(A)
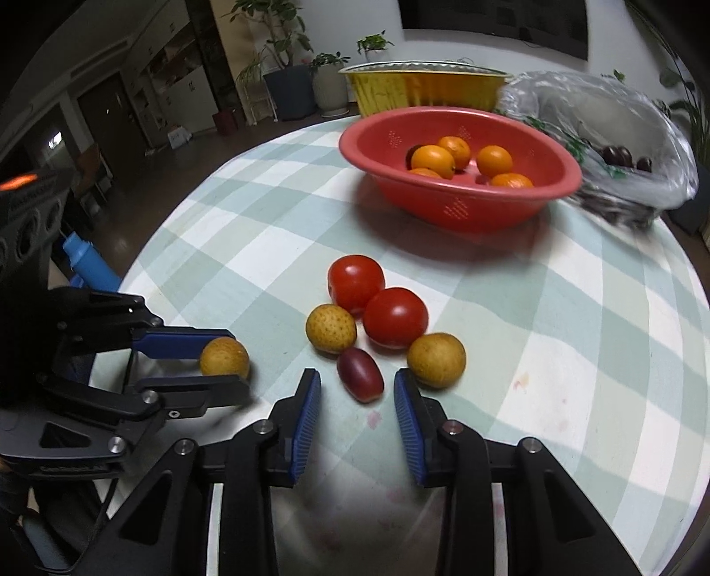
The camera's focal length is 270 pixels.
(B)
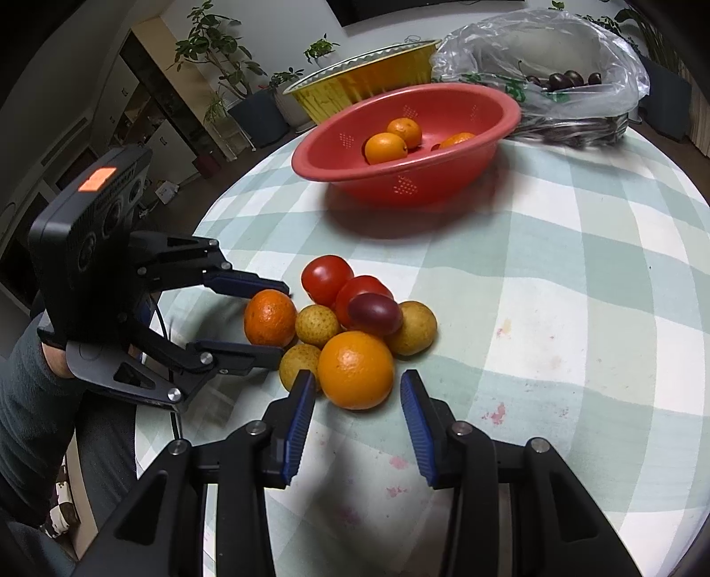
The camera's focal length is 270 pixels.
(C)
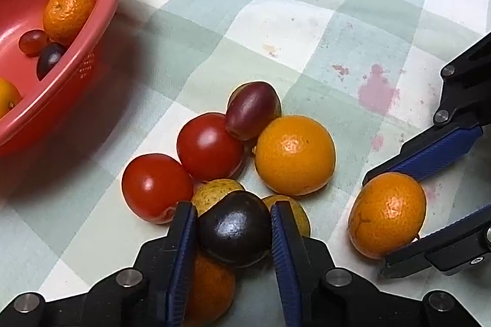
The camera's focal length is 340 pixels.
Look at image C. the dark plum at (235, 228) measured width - 2.7 centimetres
